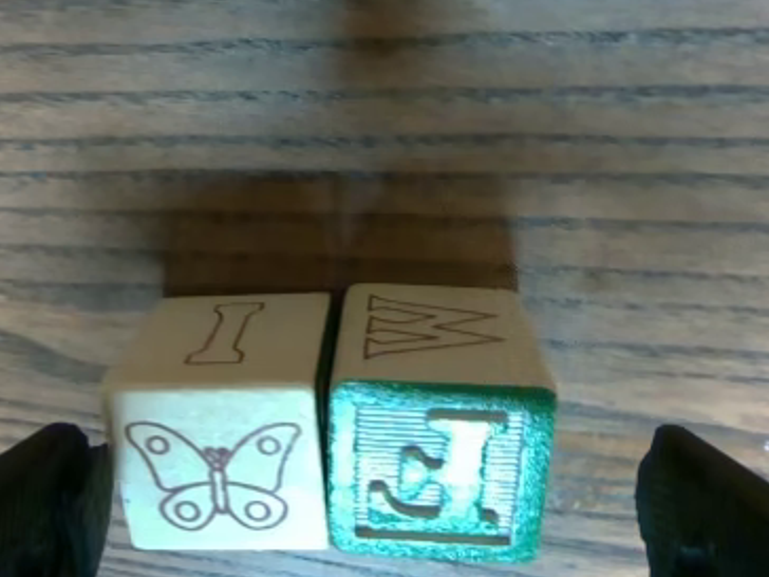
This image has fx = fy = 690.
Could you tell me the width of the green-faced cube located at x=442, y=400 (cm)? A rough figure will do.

3 cm

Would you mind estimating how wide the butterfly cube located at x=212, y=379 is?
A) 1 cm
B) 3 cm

B)

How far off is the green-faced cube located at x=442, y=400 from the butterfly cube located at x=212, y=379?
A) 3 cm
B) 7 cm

A)

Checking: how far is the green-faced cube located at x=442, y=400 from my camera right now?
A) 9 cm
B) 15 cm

A)

